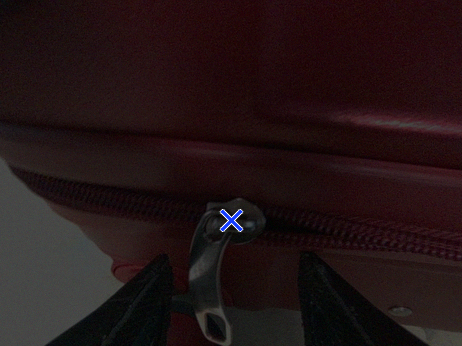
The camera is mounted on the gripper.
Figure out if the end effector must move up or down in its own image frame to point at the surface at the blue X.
up

